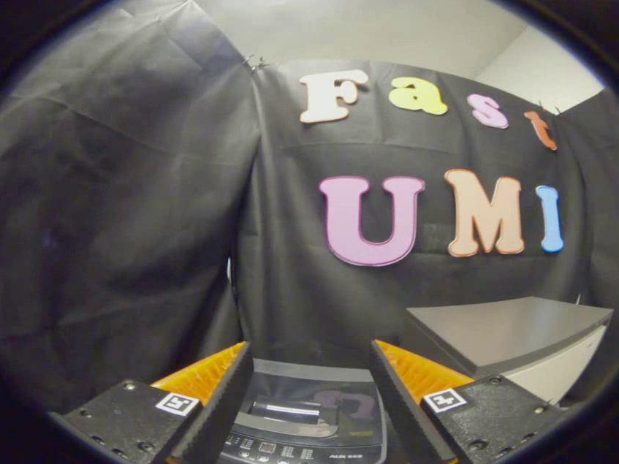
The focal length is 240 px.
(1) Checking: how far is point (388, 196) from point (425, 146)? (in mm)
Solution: 228 mm
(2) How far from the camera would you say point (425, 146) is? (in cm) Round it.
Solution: 61 cm
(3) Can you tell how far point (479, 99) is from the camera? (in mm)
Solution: 612 mm
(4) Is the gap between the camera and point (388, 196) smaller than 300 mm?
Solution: No
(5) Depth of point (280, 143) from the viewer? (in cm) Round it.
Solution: 68 cm
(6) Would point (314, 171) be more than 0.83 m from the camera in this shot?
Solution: No
